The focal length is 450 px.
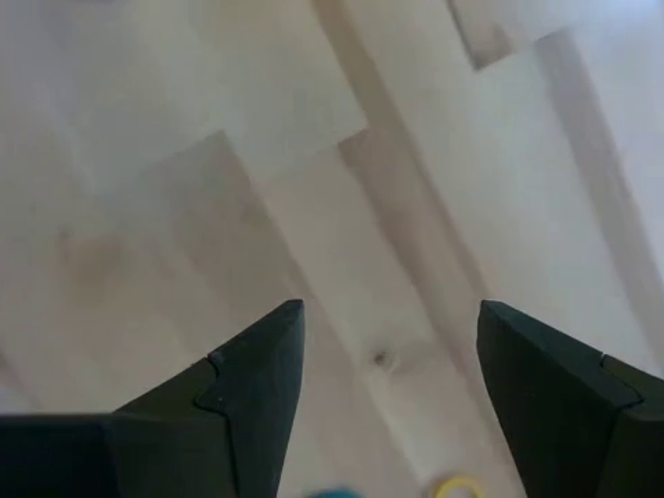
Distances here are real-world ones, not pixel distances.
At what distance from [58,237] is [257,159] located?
0.063 m

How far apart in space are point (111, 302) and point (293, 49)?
0.097 metres

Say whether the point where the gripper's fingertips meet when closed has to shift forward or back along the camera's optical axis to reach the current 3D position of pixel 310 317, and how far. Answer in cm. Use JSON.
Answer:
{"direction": "forward", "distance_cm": 4.6}

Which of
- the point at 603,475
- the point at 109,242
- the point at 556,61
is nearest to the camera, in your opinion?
the point at 603,475

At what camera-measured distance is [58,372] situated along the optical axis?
0.140 metres

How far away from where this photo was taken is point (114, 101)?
136 mm

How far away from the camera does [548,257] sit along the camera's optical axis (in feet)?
0.558

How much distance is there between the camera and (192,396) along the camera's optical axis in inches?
2.47

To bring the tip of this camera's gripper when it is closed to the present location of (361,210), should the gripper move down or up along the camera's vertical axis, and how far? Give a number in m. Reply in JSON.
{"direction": "up", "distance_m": 0.031}

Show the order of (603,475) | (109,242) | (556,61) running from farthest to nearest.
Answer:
(556,61) > (109,242) > (603,475)

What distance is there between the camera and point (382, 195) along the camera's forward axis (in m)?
0.155

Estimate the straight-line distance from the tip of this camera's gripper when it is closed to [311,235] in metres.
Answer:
0.054

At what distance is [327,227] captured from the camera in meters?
0.152

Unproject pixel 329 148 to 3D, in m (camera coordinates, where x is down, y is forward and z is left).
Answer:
(-0.033, 0.150, 0.000)

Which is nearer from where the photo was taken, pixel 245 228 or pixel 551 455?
pixel 551 455

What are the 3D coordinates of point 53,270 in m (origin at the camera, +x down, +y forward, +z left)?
(0.006, 0.137, 0.082)

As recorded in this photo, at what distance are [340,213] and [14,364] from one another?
0.356 feet

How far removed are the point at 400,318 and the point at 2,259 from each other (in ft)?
0.408

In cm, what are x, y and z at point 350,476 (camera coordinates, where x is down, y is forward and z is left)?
(8.2, 16.3, -0.7)

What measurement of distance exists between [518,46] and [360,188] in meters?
0.079

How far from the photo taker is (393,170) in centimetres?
15.5

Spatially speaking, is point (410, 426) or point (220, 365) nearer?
point (220, 365)

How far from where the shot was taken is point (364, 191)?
6.04 inches

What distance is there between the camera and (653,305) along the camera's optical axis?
0.182 metres

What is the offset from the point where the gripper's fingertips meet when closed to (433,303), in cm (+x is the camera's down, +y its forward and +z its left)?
(0.1, 5.4, -2.0)

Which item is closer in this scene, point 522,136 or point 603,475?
point 603,475

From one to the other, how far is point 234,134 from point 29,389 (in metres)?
0.098
